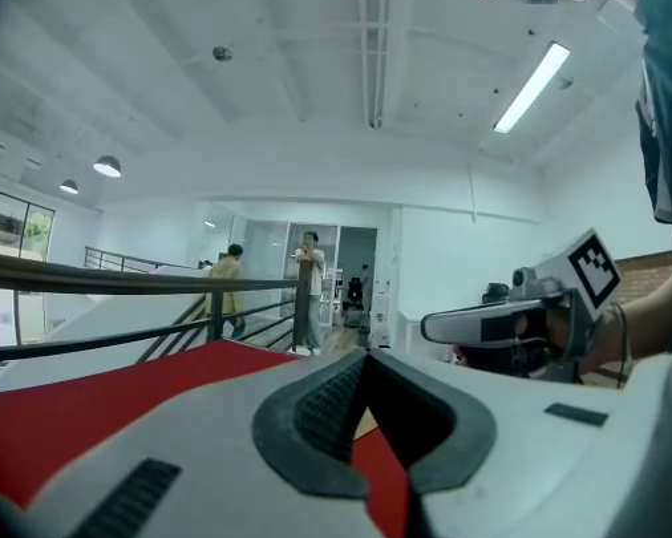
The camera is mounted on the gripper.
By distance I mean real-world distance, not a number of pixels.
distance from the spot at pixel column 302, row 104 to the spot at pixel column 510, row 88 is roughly three hundred centimetres
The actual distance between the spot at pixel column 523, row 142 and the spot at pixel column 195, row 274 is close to five hundred ninety-three centimetres.
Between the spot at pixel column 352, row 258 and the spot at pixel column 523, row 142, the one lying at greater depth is the spot at pixel column 352, row 258.
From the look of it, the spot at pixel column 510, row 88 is one hundred twenty-five centimetres from the camera.
